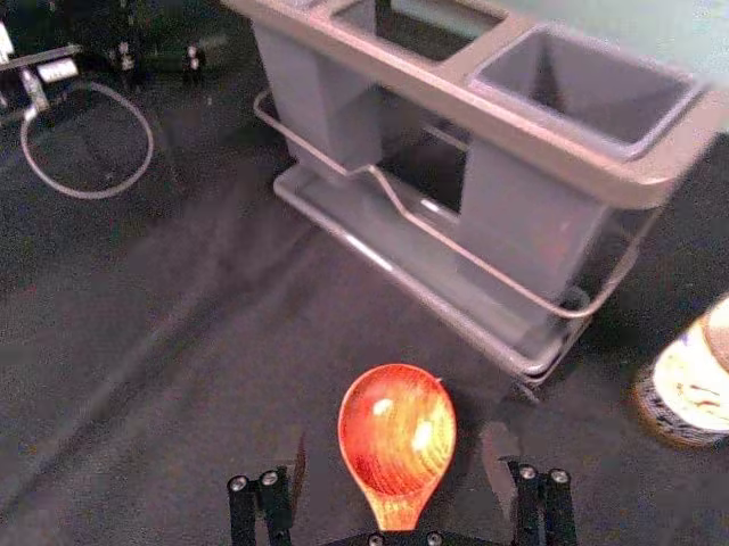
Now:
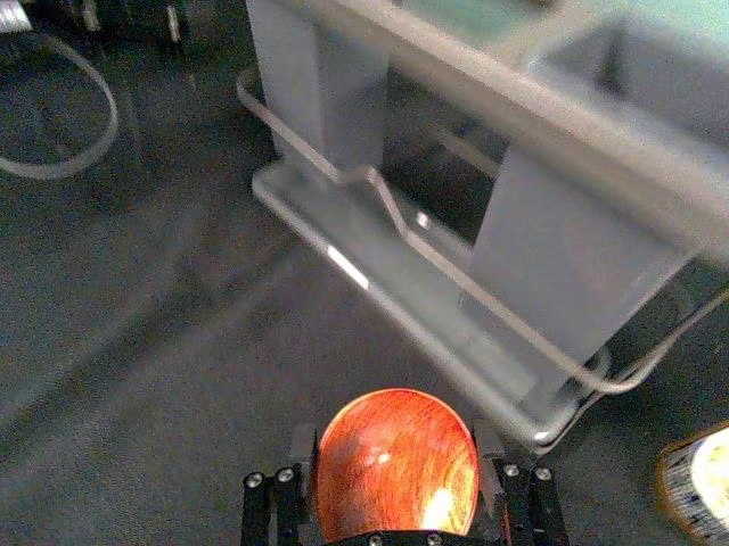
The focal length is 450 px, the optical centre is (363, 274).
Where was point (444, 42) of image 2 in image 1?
[412, 67]
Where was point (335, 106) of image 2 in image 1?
[337, 115]
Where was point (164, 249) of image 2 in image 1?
[206, 249]
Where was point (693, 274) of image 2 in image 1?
[666, 224]
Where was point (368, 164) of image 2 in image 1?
[368, 162]
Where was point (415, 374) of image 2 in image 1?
[426, 331]
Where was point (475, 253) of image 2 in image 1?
[460, 223]
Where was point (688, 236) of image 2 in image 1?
[591, 191]
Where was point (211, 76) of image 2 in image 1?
[225, 94]
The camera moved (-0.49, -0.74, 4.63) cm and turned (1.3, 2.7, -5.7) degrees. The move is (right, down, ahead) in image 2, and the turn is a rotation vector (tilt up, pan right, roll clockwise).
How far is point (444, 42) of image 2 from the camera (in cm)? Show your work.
In image 1: (412, 67)
Lens distortion: small
With the camera's turn undone = (412, 67) rotated by (-1.3, -2.7, 5.7) degrees = (410, 85)
Parallax in y = 85 − 42 = 43 px
Pixels from centre = 85 − 274 = -189 px
Depth = (focal length × move down − pixels from centre × move ahead) ÷ parallax = (450 × (-0.74) − (-189) × 4.63) ÷ 43 = (-333 − (-875.07)) ÷ 43 = 542.07 ÷ 43 = 12.6 cm
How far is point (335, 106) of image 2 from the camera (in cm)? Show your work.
In image 1: (337, 115)
Lens distortion: small
With the camera's turn undone = (337, 115) rotated by (-1.3, -2.7, 5.7) degrees = (331, 123)
Parallax in y = 123 − 106 = 17 px
Pixels from centre = 123 − 274 = -151 px
Depth = (focal length × move down − pixels from centre × move ahead) ÷ parallax = (450 × (-0.74) − (-151) × 4.63) ÷ 17 = (-333 − (-699.13)) ÷ 17 = 366.13 ÷ 17 = 21.5 cm
